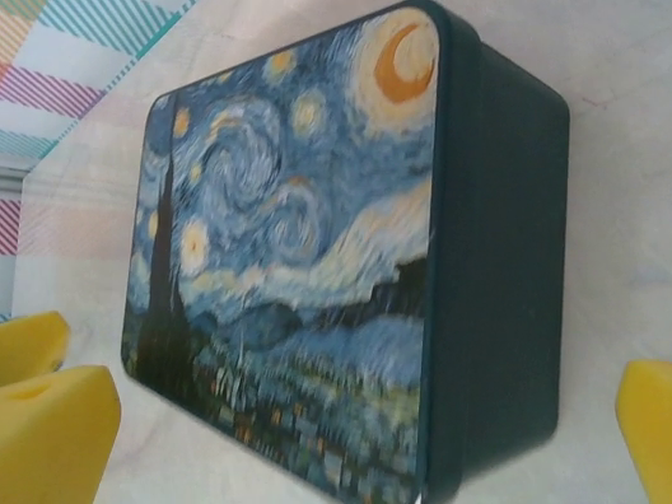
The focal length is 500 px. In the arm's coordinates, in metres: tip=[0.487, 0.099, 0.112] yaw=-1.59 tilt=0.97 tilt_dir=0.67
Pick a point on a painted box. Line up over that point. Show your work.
Painted box: at (345, 290)
Going straight down, the gripper lands at: (457, 374)
Gap right in the image: about -0.027 m
Gap up in the image: about 0.019 m
Image right, in the arm's axes = (cos(yaw), sin(yaw)) = (cos(-1.59), sin(-1.59)) = (-0.019, -1.000)
Image up, in the arm's axes = (-sin(yaw), cos(yaw)) = (1.000, -0.019)
Move = gap right * image right + gap up * image up = -0.027 * (-0.019, -1.000) + 0.019 * (1.000, -0.019) = (0.020, 0.027) m
Goal = tip + move = (0.487, 0.099) + (0.020, 0.027) = (0.507, 0.126) m
Distance to move = sqrt(0.020^2 + 0.027^2) = 0.034 m
Lined up to begin with (within 0.02 m)? 0.034 >= 0.02, so no
